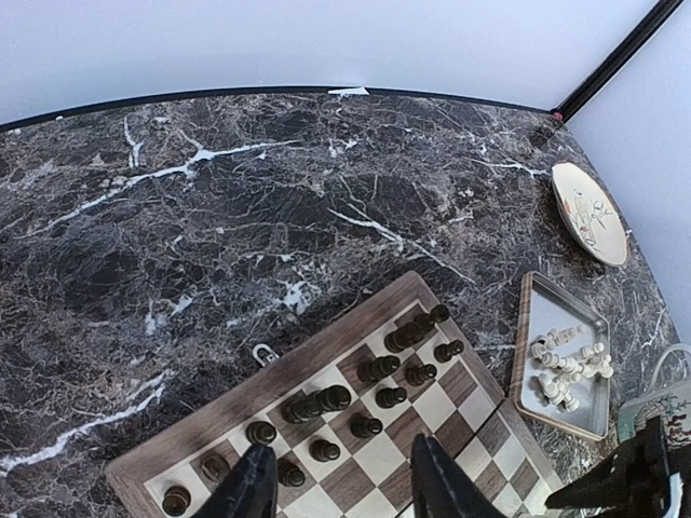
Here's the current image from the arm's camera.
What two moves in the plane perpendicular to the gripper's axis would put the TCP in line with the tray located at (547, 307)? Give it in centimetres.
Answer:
The gripper should go 25.2 centimeters to the right and 12.5 centimeters down.
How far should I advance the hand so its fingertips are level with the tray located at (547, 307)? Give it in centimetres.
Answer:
Approximately 27.7 centimeters.
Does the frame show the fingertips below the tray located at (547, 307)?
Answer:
Yes.
